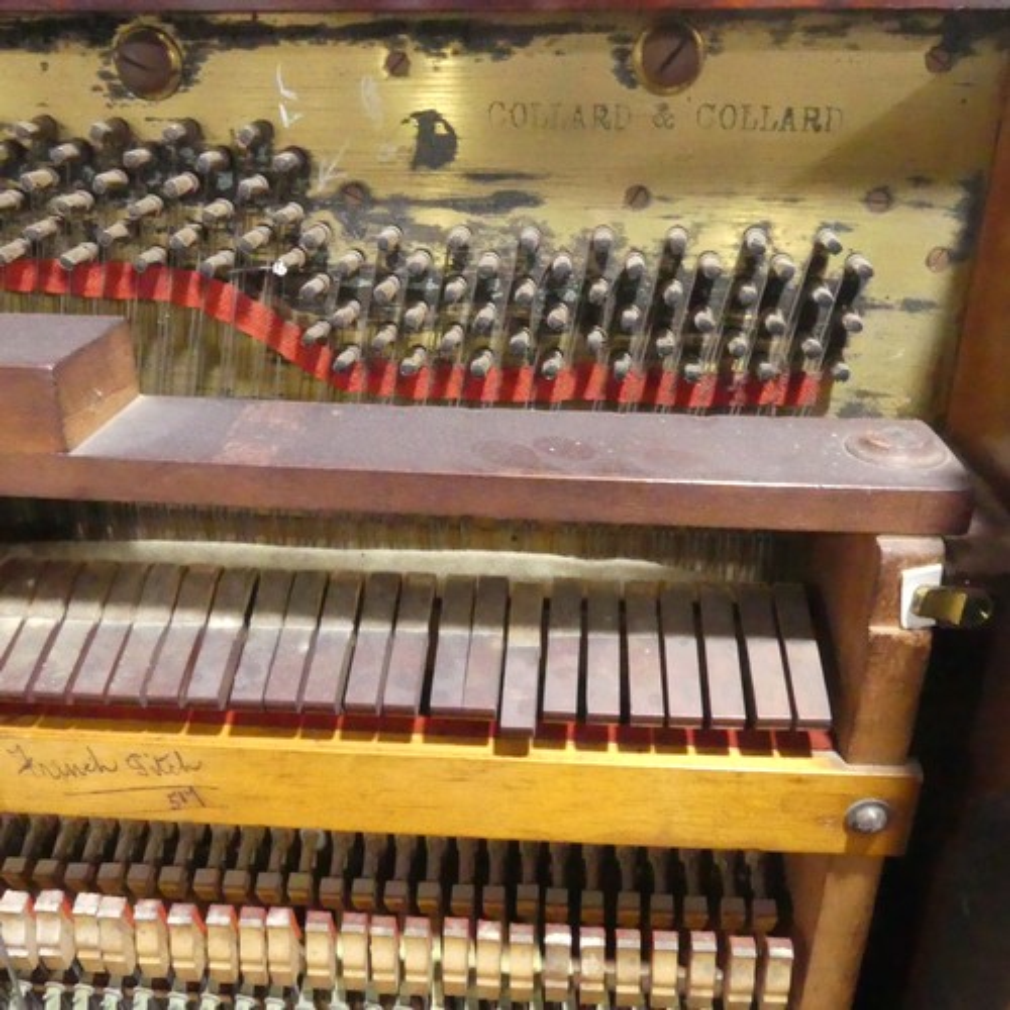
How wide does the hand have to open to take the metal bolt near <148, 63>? Close to 2.9 cm.
